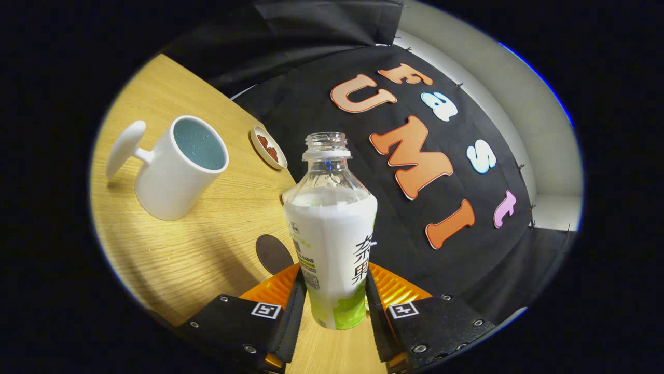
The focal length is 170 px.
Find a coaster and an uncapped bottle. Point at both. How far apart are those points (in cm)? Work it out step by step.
Coaster: pixel (272, 254), depth: about 28.1 cm
Uncapped bottle: pixel (330, 233), depth: about 8.5 cm
Difference in the image plane: about 15.6 cm
Depth difference = 28.1 - 8.5 = 19.6 cm
Straight-line distance = sqrt(difference in the image plane^2 + depth difference^2) = sqrt(15.6^2 + 19.6^2) = 25.1 cm
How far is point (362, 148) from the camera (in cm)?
71.8
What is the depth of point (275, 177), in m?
0.493
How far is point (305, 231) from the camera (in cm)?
8.9
